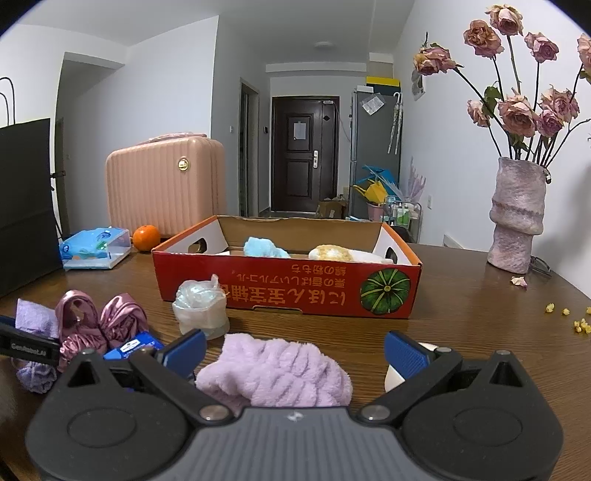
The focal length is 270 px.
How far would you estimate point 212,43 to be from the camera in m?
2.106

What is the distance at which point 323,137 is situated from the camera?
4351 mm

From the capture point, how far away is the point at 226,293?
1.051 ft

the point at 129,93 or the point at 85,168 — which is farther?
the point at 85,168

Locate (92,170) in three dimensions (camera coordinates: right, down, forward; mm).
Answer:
(-2807, -1337, 2838)

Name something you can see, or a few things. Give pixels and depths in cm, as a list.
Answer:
- fluffy lilac cloth (277, 374): 15.9 cm

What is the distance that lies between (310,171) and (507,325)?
15.278 ft

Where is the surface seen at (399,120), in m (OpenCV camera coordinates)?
(1.120, -1.591, 2.532)

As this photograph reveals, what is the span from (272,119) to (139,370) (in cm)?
503.4

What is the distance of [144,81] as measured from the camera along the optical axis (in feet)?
7.649

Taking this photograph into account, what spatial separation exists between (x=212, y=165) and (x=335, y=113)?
14.423 feet

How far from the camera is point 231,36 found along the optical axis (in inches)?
92.92

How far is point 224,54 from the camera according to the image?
2.349 meters

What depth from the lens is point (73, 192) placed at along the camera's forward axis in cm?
301.4

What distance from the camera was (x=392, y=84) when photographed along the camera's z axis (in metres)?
2.483

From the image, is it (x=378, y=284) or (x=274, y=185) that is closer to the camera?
(x=378, y=284)

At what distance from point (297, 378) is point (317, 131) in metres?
4.818

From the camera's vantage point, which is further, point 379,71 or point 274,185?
point 274,185
